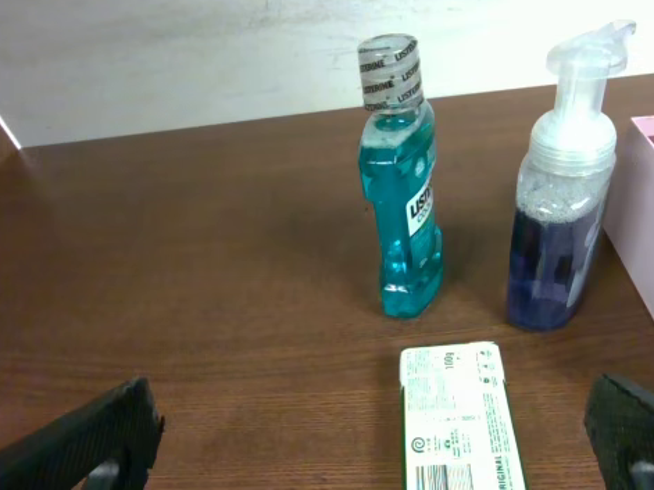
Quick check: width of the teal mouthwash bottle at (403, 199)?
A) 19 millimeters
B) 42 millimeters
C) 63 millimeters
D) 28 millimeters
B

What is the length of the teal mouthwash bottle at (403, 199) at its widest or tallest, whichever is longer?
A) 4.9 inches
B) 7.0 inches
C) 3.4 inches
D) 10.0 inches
B

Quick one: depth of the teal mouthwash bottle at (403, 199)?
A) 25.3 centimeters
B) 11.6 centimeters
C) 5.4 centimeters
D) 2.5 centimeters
A

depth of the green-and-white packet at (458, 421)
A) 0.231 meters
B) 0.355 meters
A

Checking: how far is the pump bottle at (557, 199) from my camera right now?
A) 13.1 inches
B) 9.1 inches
B

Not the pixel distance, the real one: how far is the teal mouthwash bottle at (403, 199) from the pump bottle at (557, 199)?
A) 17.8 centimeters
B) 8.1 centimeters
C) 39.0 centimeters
B

